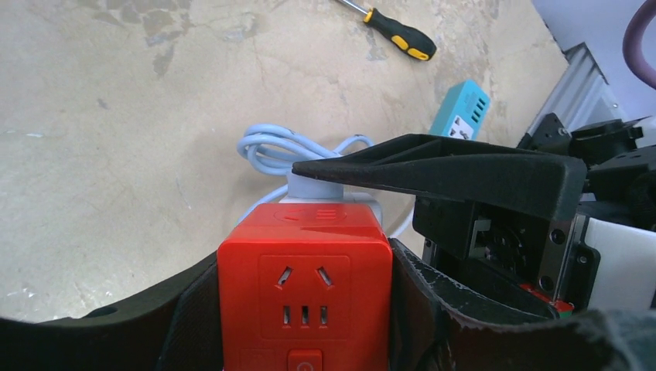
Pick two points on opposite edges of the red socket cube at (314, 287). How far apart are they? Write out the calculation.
Physical size ≈ 5.6 cm
Endpoints: (219, 287), (391, 287)
Size in pixels = 391 − 219 = 172 px
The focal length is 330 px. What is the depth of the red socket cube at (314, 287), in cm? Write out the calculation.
Depth = focal length × physical size / size in pixels = 330 × 5.6 / 172 = 10.7 cm
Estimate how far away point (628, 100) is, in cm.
63.2
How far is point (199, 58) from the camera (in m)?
0.320
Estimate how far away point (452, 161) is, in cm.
13.7
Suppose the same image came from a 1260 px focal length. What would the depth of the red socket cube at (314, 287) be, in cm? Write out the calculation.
Depth = focal length × physical size / size in pixels = 1260 × 5.6 / 172 = 41.0 cm
